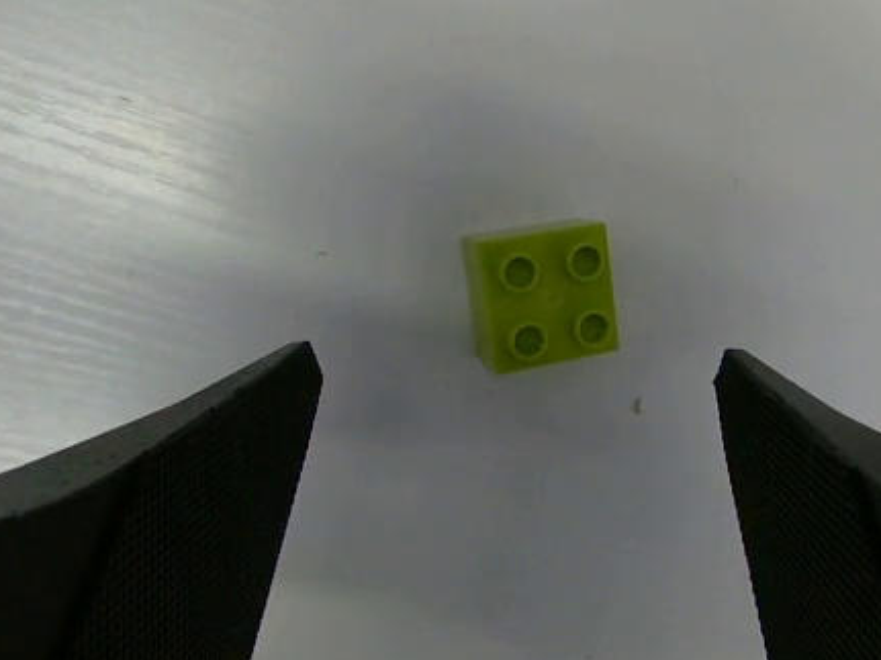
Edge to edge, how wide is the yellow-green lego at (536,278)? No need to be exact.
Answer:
0.03 meters
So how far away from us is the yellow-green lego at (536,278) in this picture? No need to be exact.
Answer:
0.18 meters
